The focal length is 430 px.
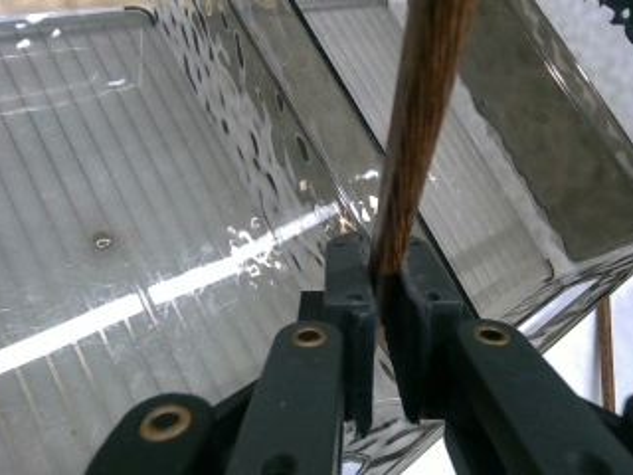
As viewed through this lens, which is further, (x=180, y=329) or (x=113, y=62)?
(x=113, y=62)

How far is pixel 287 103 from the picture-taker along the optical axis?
0.564 feet

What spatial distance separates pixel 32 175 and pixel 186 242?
0.07 m

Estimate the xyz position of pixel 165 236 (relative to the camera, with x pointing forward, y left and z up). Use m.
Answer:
(0.208, 0.072, 0.000)

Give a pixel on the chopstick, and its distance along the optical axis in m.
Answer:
(424, 119), 0.064 m

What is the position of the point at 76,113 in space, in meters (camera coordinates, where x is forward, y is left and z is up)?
(0.217, 0.118, 0.061)

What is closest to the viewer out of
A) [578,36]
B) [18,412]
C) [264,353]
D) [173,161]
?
[18,412]

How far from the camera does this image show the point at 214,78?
0.22 m

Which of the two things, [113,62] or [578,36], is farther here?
[578,36]

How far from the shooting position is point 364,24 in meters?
0.32

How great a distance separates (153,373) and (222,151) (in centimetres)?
11.7

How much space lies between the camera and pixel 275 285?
0.22m

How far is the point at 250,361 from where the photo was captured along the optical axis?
0.658 feet

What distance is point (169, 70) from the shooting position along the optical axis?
24.3cm

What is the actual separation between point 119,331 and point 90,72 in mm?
136

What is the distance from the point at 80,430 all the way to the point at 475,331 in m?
0.17

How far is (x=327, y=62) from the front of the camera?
0.18 meters

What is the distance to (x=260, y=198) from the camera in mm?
222
